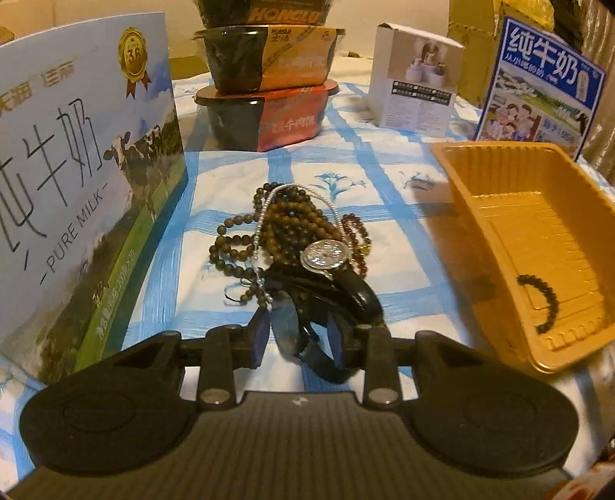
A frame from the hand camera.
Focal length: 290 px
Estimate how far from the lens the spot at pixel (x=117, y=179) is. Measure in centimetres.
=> 16.8 cm
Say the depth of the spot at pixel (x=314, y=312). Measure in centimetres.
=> 17.6 cm
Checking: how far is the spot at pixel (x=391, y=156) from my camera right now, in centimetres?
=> 37.7 cm
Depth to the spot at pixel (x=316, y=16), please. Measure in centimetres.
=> 27.5 cm
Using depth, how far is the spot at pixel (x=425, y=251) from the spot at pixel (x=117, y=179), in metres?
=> 0.264 m
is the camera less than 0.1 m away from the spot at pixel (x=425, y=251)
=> No
